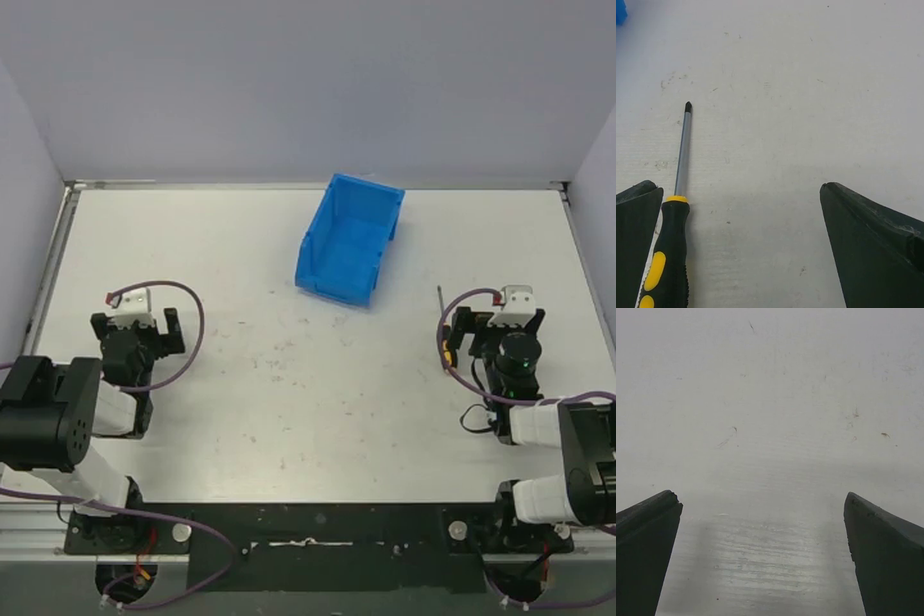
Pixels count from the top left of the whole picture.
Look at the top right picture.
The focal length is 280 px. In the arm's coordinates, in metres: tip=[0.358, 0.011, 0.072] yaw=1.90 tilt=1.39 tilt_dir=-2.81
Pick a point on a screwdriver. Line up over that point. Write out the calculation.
Screwdriver: at (670, 241)
Spot straight below the gripper: (741, 224)
Gap right in the image ≈ -0.047 m
Gap up in the image ≈ -0.018 m
Image right, in the arm's axes = (cos(yaw), sin(yaw)) = (cos(1.90), sin(1.90)) = (-0.323, 0.946)
Image up, in the arm's axes = (-sin(yaw), cos(yaw)) = (-0.946, -0.323)
Move = gap right * image right + gap up * image up = -0.047 * (-0.323, 0.946) + (-0.018) * (-0.946, -0.323) = (0.032, -0.039) m
New position = tip + move = (0.358, 0.011) + (0.032, -0.039) = (0.390, -0.028) m
Distance to move = sqrt(0.032^2 + (-0.039)^2) = 0.050 m
Lined up before moving (within 0.02 m)? 0.050 >= 0.02, so no
